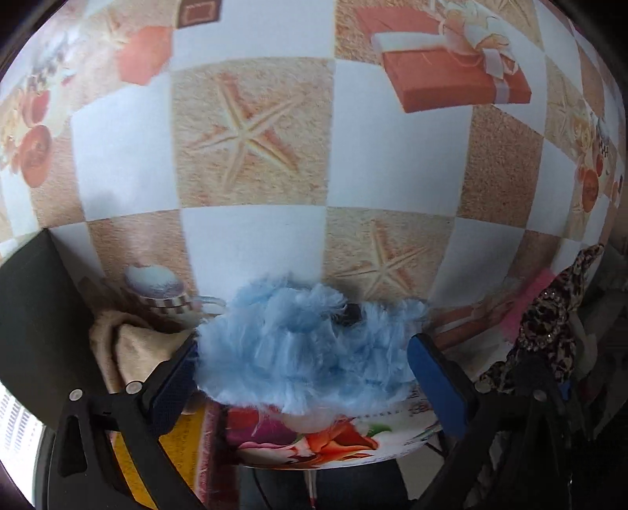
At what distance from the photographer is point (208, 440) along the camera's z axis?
105 millimetres

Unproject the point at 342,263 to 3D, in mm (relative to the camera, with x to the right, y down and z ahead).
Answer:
(16, -2, 115)

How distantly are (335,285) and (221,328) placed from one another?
2.39 inches

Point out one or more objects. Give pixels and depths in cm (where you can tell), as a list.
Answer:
- checked tablecloth [255,243]: 10.6 cm
- black box [39,313]
- beige cloth [126,345]: 9.8 cm

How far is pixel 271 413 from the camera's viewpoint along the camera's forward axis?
12.5cm

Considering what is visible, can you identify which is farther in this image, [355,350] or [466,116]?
[355,350]

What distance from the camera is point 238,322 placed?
108mm

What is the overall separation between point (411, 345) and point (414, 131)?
3.82 inches

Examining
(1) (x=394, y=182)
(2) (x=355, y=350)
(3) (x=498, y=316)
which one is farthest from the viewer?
(3) (x=498, y=316)

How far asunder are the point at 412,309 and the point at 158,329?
0.531 feet

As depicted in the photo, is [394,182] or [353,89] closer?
[353,89]

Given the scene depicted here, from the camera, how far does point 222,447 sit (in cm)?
11.1

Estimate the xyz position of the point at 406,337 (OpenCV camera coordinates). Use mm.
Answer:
(55, 39, 123)

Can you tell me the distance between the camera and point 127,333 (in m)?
0.10

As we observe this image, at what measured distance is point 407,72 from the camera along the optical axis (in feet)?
0.22

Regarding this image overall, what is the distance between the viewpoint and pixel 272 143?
0.08 m

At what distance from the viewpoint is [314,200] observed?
0.318 ft

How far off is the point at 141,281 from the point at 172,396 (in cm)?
7.1
